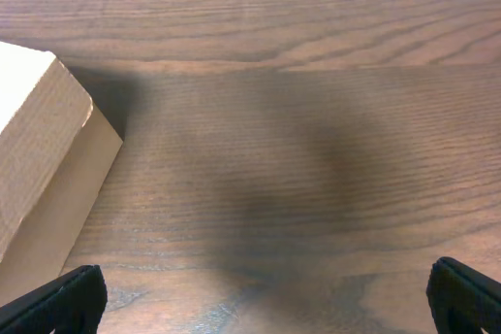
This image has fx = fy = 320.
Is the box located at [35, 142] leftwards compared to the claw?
Yes
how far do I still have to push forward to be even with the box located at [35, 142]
8 cm
